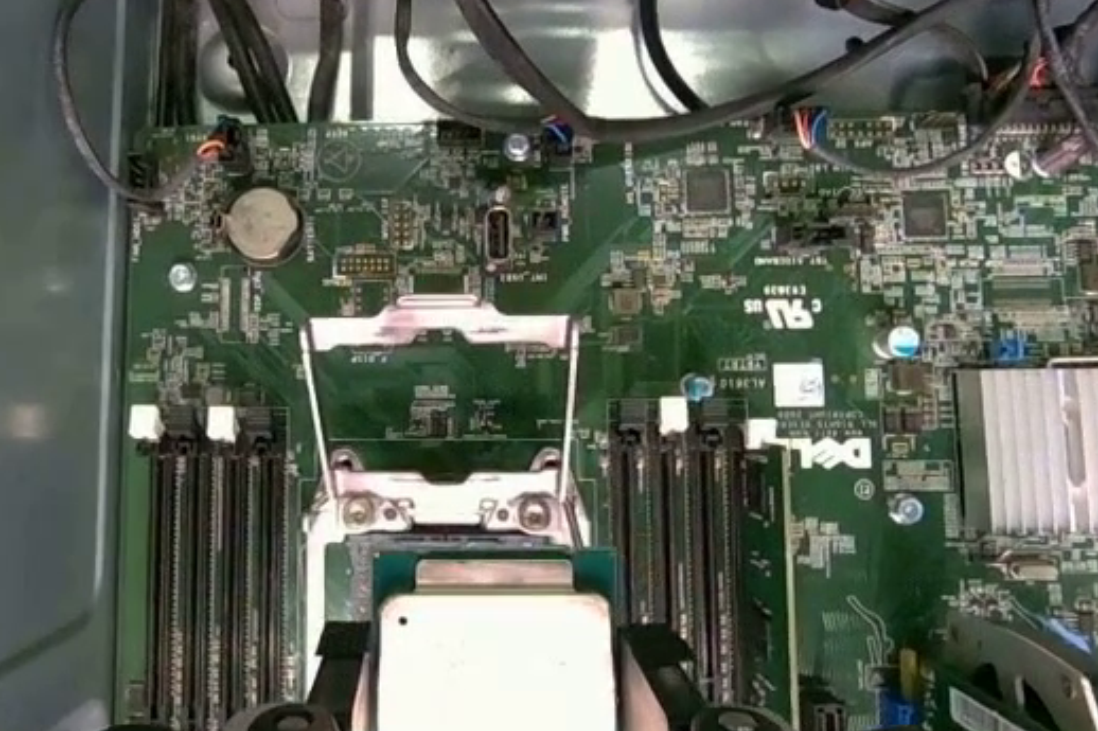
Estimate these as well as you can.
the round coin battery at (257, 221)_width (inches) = 0.9
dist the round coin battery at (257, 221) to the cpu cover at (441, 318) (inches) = 2.3
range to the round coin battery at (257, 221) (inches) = 9.1
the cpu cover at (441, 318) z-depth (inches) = 8.9
